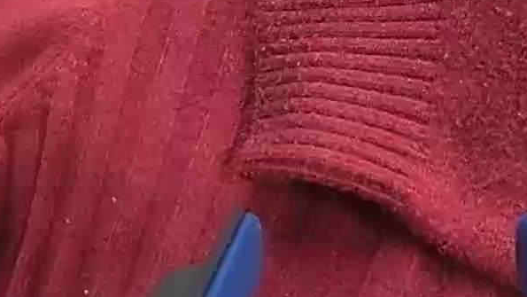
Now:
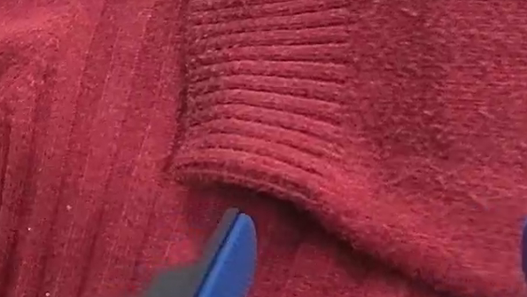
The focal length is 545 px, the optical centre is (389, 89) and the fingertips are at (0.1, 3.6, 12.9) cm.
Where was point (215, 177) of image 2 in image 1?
[293, 175]
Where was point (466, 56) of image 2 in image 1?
out of view
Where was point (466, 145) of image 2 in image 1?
out of view
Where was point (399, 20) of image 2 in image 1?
[492, 19]
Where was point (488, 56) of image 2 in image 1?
out of view
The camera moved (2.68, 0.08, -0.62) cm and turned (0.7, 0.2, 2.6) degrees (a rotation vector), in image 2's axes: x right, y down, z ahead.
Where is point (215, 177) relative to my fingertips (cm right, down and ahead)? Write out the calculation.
Match in image 1: (293, 175)
Lens distortion: small
Corrected for the turn = (293, 175) rotated by (-0.7, -0.2, -2.6) degrees = (295, 186)
Disparity in x = 295 − 215 = 80 px
Pixels from centre = 295 − 389 = -94 px
Depth = (focal length × move right − pixels from centre × move ahead) ÷ disparity = (545 × 2.68 − (-94) × (-0.62)) ÷ 80 = (1460.6 − 58.28) ÷ 80 = 1402.32 ÷ 80 = 17.5 cm
Right of the camera ≈ -5.9 cm
Down from the camera ≈ 3.0 cm
Offset = (right, down, depth) − fingertips = (-5.9, 3.0, 17.5) − (0.1, 3.6, 12.9) = (-6.0, -0.6, 4.6) cm
Would the fingertips close on that exact spot? no
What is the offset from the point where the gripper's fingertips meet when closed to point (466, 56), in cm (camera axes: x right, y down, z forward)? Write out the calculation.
Match in image 1: out of view, so can't triangulate
Depth ≈ 16.3 cm
Right of the camera = (x − centre x) × depth ÷ focal length = (466 − 389) × 16.3 ÷ 545 = 2.3 cm
Down from the camera = (y − centre y) × depth ÷ focal length = (56 − 89) × 16.3 ÷ 545 = -1.0 cm
Offset = (right, down, depth) − fingertips = (2.3, -1.0, 16.3) − (0.1, 3.6, 12.9) = (2.2, -4.6, 3.4) cm
Would the fingertips close on that exact spot? no
